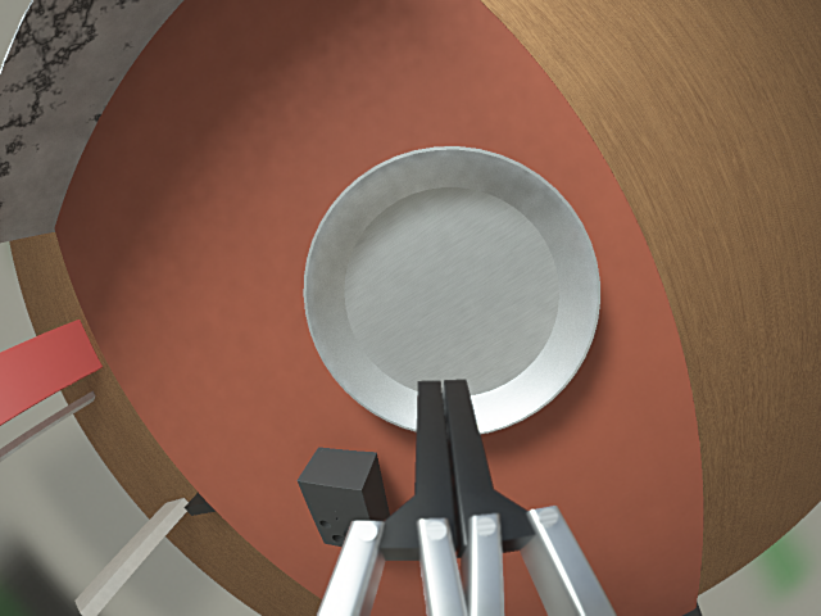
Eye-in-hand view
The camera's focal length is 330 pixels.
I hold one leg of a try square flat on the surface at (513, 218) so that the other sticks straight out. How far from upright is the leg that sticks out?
Around 0 degrees
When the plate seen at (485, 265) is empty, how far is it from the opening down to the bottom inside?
Around 2.4 centimeters
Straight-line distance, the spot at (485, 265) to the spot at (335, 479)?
Around 25.7 centimeters
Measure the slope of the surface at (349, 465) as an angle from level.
Around 90 degrees
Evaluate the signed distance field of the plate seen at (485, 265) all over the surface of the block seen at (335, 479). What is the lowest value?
Around 6.9 centimeters
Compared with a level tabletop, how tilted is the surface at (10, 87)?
Around 90 degrees
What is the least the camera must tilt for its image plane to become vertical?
Around 72 degrees
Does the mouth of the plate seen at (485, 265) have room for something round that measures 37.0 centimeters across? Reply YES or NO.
NO
